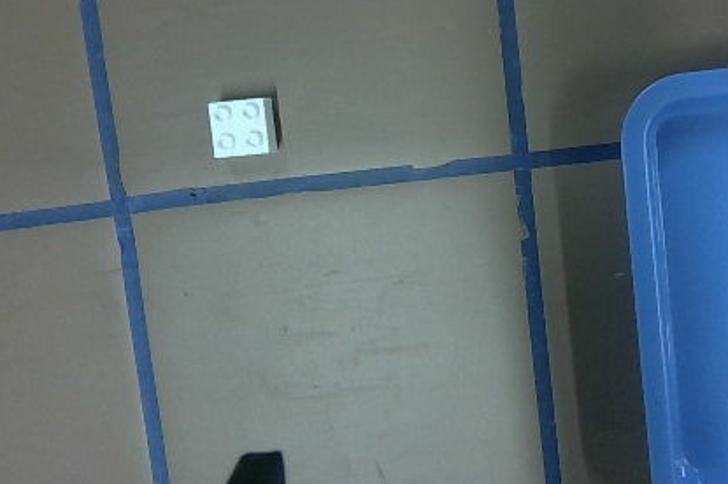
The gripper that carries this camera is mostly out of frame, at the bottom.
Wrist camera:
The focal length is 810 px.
How far must the end effector travel sideways and vertically to aim directly at the white block located at x=242, y=127? No need to be exact.
Answer:
Left: 14 cm; up: 5 cm
gripper pushed 13 cm where it points... still short of the white block located at x=242, y=127?
Answer:
Yes
